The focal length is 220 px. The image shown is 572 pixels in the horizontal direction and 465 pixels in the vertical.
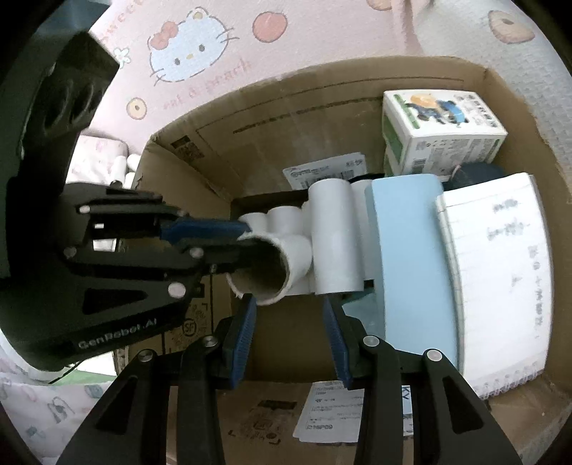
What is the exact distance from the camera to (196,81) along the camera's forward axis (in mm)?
338

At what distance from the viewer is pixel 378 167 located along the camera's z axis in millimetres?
187

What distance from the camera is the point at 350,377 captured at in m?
0.066

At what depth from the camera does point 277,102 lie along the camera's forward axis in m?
0.131

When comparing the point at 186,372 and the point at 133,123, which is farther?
the point at 133,123

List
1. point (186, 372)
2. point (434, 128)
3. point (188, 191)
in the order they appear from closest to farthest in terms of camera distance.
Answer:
point (186, 372)
point (434, 128)
point (188, 191)

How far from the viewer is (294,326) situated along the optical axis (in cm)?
24.1

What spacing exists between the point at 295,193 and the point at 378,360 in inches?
7.53

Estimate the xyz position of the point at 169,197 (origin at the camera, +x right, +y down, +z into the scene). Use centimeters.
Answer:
(-10.3, -3.8, 17.5)

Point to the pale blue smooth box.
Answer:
(410,258)

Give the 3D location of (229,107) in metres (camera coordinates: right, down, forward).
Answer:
(-0.040, -0.095, 0.134)

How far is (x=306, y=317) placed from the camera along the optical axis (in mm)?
239

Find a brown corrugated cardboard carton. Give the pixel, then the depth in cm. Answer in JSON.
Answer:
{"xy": [264, 142], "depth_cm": 16.8}

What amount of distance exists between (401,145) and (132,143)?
2.072ft

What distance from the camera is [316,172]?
0.655ft

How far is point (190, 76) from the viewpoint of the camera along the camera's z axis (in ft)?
1.068

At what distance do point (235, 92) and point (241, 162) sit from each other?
0.074m

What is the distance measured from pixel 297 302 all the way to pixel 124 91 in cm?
57.7

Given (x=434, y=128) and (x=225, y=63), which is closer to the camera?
(x=434, y=128)
